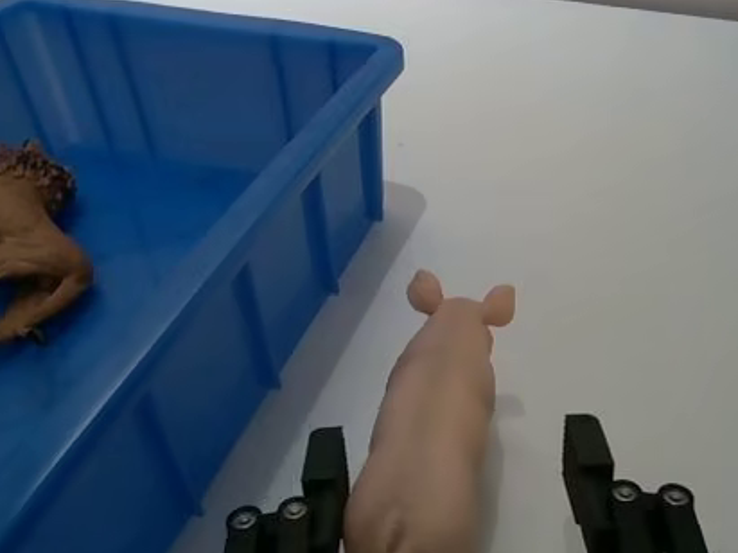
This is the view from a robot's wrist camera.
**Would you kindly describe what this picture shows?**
A gripper with two black fingers is positioned around a pinkish toy pig on a white surface, beside a blue plastic bin with a brown toy animal lying inside it.

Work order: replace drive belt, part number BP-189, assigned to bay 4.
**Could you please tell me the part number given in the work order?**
The part number is BP-189.

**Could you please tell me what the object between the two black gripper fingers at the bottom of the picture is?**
It is a toy pig.

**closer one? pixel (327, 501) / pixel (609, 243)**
pixel (327, 501)

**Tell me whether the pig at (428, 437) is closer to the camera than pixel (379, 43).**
yes

